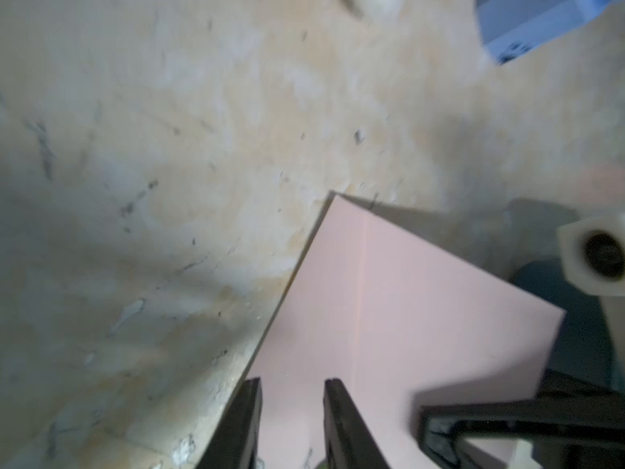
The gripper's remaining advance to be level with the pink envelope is 34 millimetres.
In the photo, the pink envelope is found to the right of the gripper.
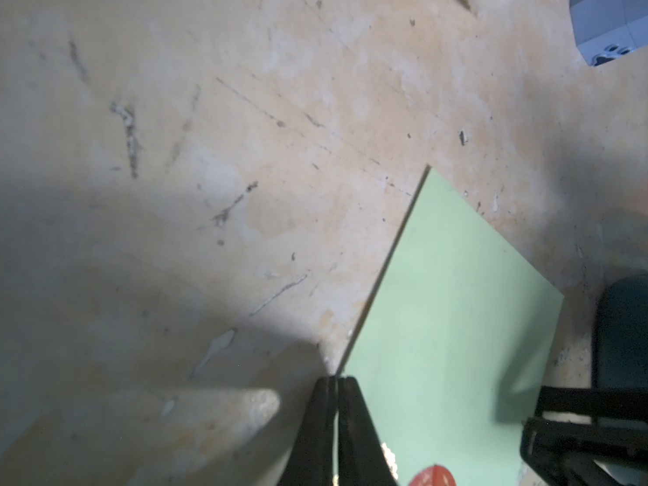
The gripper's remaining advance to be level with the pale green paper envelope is 31 millimetres.
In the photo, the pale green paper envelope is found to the right of the gripper.
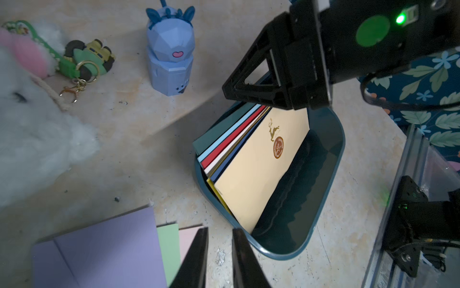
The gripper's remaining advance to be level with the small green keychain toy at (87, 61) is 165 millimetres.
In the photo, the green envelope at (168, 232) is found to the left of the gripper.
